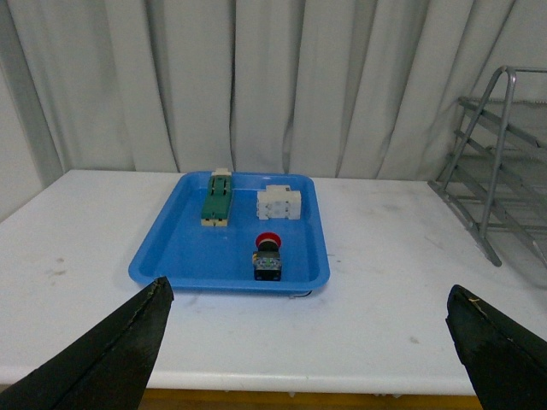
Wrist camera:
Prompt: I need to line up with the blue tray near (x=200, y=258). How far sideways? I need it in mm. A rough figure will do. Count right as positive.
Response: -117

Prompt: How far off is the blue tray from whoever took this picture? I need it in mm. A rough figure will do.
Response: 507

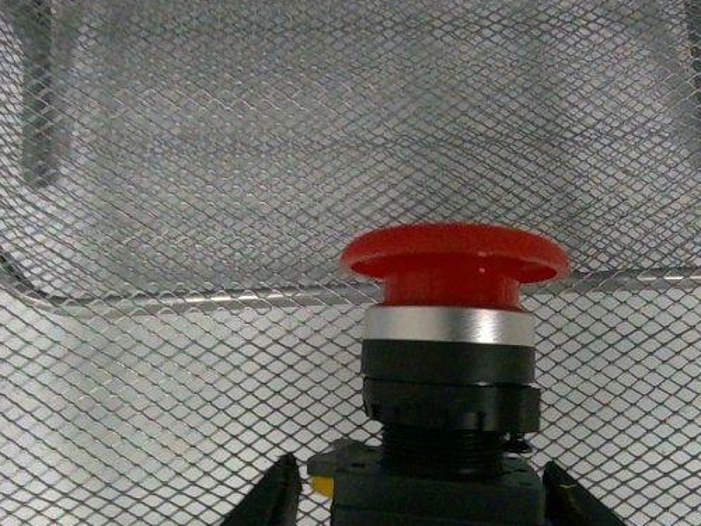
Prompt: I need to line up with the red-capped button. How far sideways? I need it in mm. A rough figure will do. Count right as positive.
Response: 8

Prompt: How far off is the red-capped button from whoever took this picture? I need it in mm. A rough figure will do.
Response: 96

